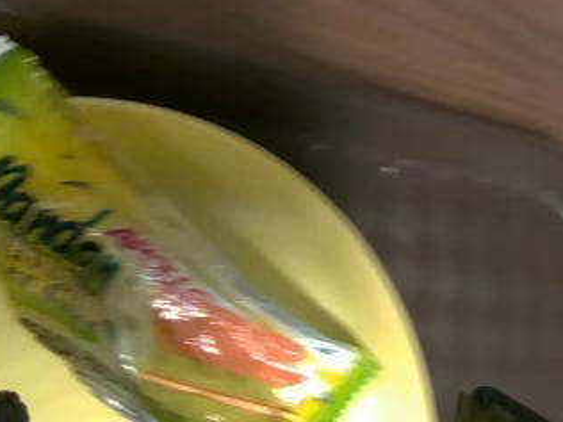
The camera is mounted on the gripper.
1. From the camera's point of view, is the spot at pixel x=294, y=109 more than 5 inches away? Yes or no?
yes
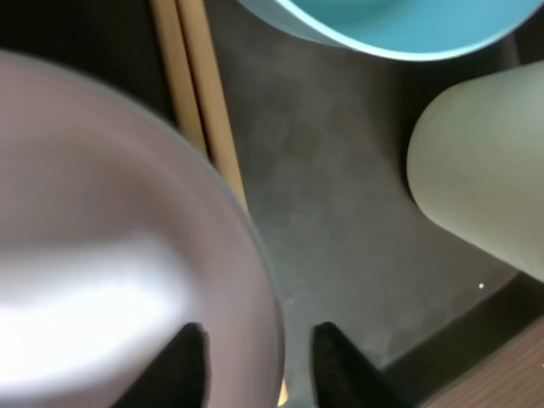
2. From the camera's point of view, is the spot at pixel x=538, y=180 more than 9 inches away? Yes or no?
no
